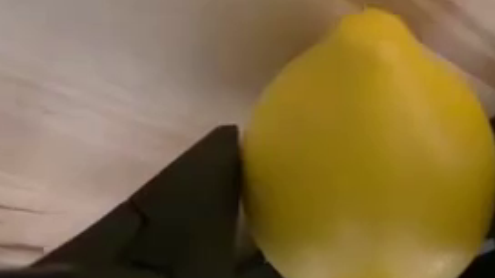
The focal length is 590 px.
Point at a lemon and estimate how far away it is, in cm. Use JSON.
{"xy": [368, 142], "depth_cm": 8.4}
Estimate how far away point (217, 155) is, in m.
0.093
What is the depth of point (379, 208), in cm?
8.5
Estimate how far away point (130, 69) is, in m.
0.112
